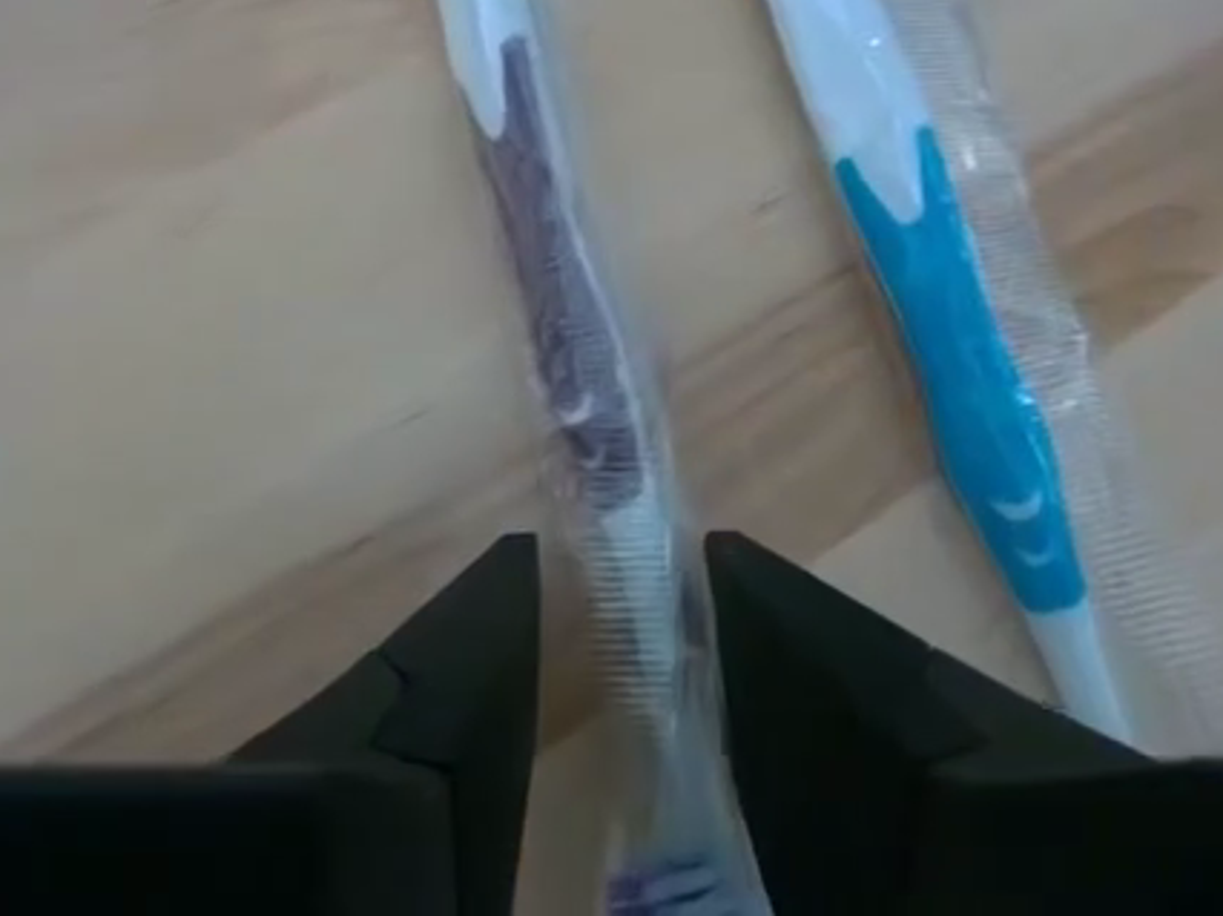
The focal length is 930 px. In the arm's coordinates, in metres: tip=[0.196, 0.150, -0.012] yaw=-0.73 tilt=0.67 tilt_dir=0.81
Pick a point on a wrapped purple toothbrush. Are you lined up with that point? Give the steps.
Wrapped purple toothbrush: at (567, 400)
Going straight down, the gripper lands at: (629, 570)
Error right in the picture: about -0.008 m
Error up in the picture: about 0.021 m
Picture right, in the arm's axes = (cos(yaw), sin(yaw)) = (cos(-0.73), sin(-0.73)) = (0.745, -0.667)
Picture up, in the arm's axes = (-sin(yaw), cos(yaw)) = (0.667, 0.745)
Move = error right * picture right + error up * picture up = -0.008 * (0.745, -0.667) + 0.021 * (0.667, 0.745) = (0.008, 0.021) m
Target = tip + move = (0.196, 0.150) + (0.008, 0.021) = (0.204, 0.171) m
Distance to move = sqrt(0.008^2 + 0.021^2) = 0.022 m
Lined up (within 0.02 m)? 0.022 >= 0.02, so no
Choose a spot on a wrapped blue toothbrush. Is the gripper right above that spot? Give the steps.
Wrapped blue toothbrush: at (945, 371)
Going straight down, the gripper lands at: (629, 570)
Error right in the picture: about 0.039 m
Error up in the picture: about 0.024 m
Picture right, in the arm's axes = (cos(yaw), sin(yaw)) = (cos(-0.73), sin(-0.73)) = (0.745, -0.667)
Picture up, in the arm's axes = (-sin(yaw), cos(yaw)) = (0.667, 0.745)
Move = error right * picture right + error up * picture up = 0.039 * (0.745, -0.667) + 0.024 * (0.667, 0.745) = (0.045, -0.008) m
Target = tip + move = (0.196, 0.150) + (0.045, -0.008) = (0.241, 0.142) m
Distance to move = sqrt(0.045^2 + (-0.008)^2) = 0.046 m
Lined up (within 0.02 m)? 0.046 >= 0.02, so no
